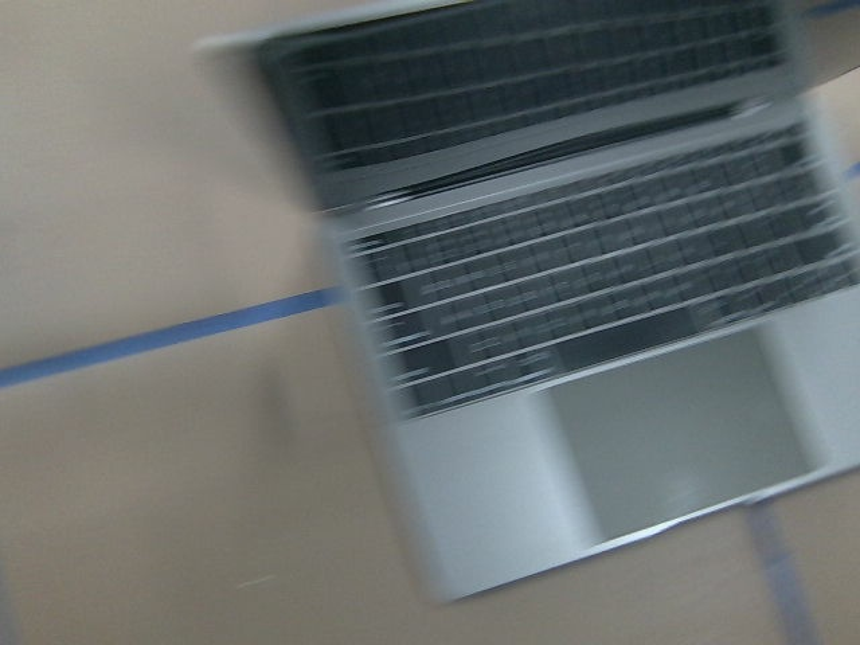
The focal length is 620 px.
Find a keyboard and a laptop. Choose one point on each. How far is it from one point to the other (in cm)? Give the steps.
Keyboard: pixel (503, 296), depth ≈ 34.2 cm
Laptop: pixel (589, 218), depth ≈ 35.1 cm
Offset across the image ≈ 6.6 cm
Depth offset = 35.1 - 34.2 = 0.9 cm
Straight-line distance = √(offset across the image² + depth offset²) = √(6.6² + 0.9²) = 6.7 cm
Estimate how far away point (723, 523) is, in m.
0.338
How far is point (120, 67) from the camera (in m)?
0.350
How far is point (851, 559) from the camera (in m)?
0.339
